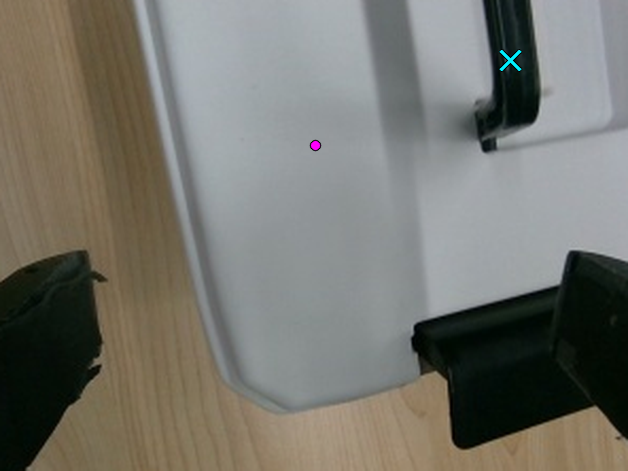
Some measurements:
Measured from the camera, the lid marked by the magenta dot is 121 mm away.
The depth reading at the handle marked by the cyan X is 111 mm.
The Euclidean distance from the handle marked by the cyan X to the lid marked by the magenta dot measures 50 mm.
